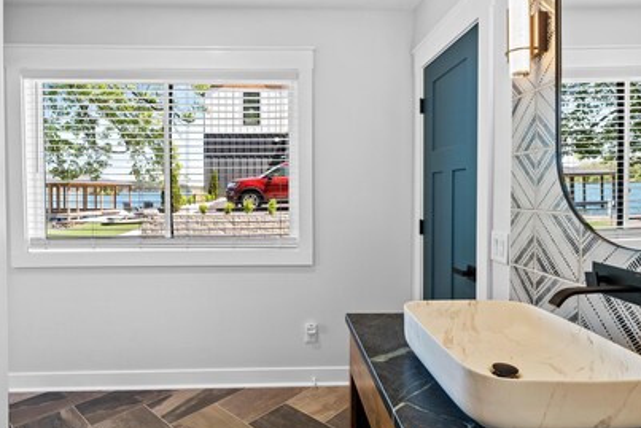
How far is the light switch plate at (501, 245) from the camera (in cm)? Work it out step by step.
Endpoints: (500, 231), (500, 263)
True span: about 12.4 cm
Apparent span = 263 - 231 = 32 px
Focal length: about 420 px
Distance = focal length * true span / apparent span = 420 * 12.4 / 32 = 162.8 cm
